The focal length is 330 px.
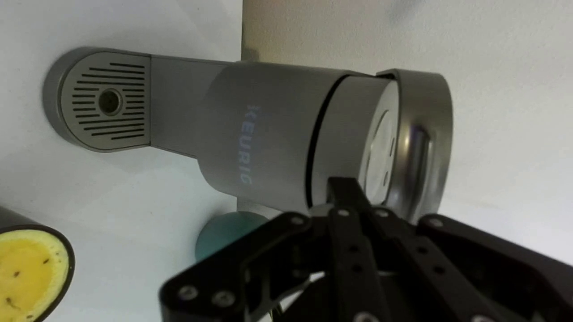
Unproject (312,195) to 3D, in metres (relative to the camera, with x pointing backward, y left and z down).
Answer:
(-0.215, -0.017, 0.022)

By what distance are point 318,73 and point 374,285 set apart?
17.7 centimetres

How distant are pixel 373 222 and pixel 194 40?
1.458ft

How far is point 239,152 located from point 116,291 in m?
0.357

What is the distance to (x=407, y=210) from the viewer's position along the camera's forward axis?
0.203 meters

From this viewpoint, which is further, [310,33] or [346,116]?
[310,33]

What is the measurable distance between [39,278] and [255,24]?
0.733 meters

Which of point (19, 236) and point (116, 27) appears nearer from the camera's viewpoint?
point (19, 236)

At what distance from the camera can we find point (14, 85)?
302 mm

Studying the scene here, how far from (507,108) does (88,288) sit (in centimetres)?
74.6

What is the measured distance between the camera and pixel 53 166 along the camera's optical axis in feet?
1.148

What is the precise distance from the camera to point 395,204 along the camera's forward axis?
0.669ft

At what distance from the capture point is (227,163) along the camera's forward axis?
239 millimetres

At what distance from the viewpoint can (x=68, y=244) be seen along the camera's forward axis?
27.0cm

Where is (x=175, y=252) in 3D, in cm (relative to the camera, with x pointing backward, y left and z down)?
(-54.8, 18.5, 15.1)

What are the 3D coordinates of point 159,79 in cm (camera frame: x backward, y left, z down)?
(-40.2, 15.6, -10.1)

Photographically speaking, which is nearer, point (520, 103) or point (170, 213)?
point (170, 213)

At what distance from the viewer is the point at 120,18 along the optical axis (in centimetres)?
37.5

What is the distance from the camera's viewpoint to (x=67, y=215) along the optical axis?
0.375m

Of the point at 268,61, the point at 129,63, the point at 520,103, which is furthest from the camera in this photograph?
the point at 268,61

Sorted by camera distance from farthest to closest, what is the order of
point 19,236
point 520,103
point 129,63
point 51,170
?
point 520,103 → point 129,63 → point 51,170 → point 19,236

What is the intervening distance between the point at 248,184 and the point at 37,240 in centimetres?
17.0

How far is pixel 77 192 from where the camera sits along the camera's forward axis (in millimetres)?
379
